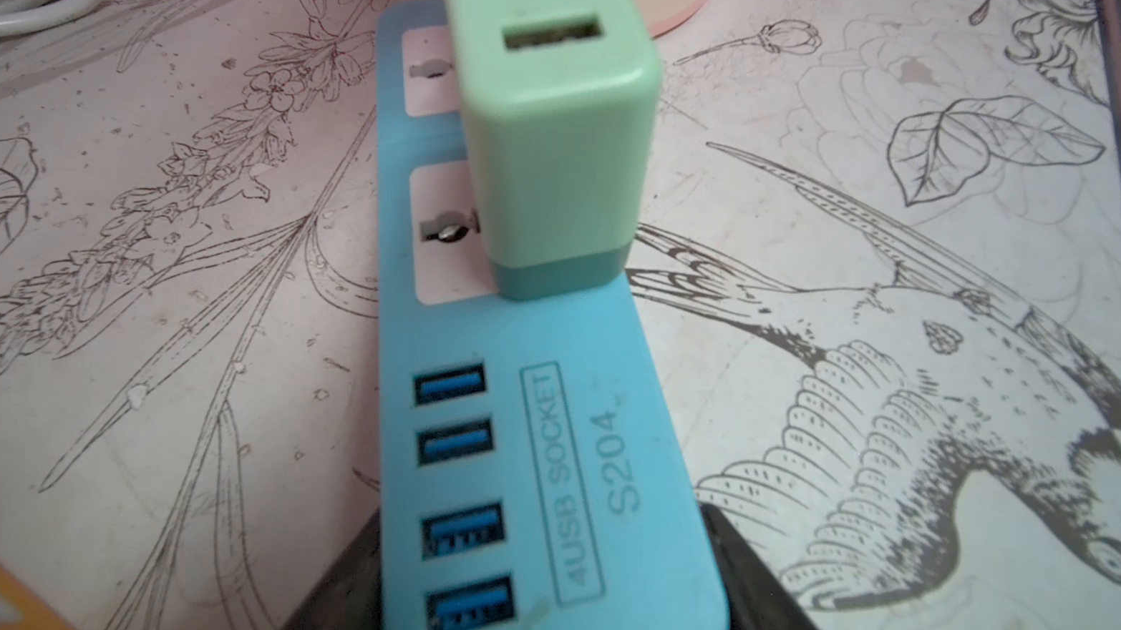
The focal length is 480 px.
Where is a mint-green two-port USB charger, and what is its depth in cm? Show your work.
Location: (557, 60)
Opposite edges: (461, 116), (659, 91)
Size in the image = √((659 - 461)² + (116 - 91)²) = 200 px
True size ≈ 2.4 cm
Depth = focal length · true size / size in the image = 480 · 2.4 / 200 = 5.8 cm
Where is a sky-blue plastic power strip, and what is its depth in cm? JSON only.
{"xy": [553, 584], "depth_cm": 6.3}
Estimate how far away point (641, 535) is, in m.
0.066
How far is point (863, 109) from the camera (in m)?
0.155
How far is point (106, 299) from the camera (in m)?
0.129
